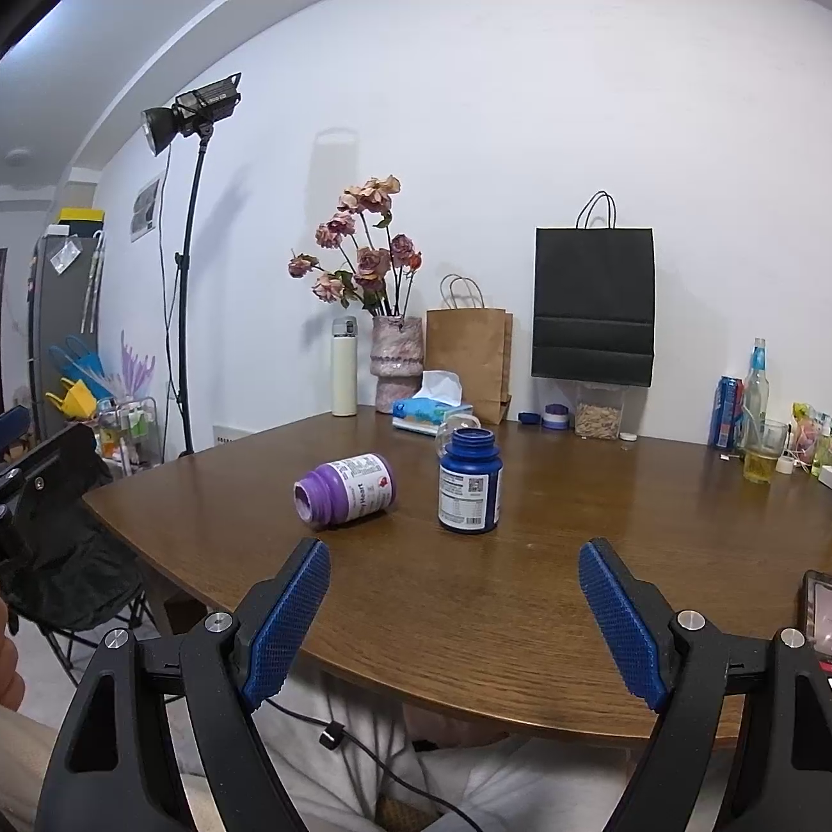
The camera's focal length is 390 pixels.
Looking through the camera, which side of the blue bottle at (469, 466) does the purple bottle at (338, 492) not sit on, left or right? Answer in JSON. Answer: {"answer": "right"}
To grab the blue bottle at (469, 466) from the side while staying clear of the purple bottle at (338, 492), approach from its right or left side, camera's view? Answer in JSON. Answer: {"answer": "right"}
